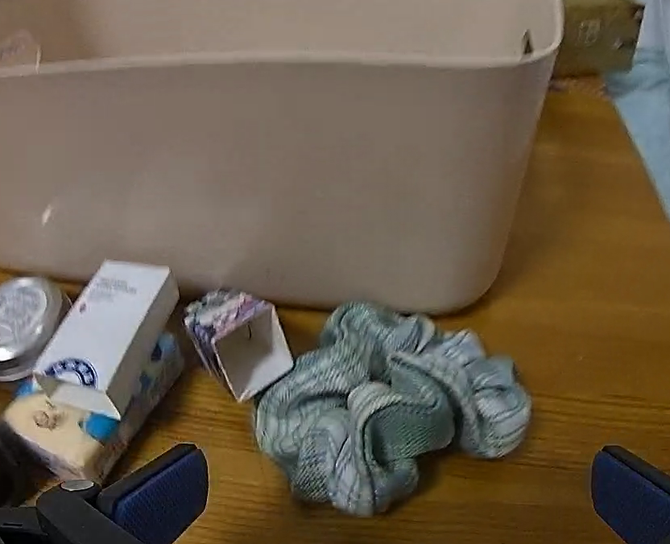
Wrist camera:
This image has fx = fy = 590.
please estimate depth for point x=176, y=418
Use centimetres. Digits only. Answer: 21.7
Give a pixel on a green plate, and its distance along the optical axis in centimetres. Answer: not in this picture
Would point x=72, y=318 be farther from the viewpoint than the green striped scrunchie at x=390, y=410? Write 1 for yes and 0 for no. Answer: 1
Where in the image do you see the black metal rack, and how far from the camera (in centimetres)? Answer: not in this picture
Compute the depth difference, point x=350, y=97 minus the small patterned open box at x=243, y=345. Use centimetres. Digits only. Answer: -3.7
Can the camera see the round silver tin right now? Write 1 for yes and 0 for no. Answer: 1
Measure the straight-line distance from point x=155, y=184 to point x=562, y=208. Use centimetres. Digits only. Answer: 21.1
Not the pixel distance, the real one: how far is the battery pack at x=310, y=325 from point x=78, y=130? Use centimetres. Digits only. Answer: not in frame
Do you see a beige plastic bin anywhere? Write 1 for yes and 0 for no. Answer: 1
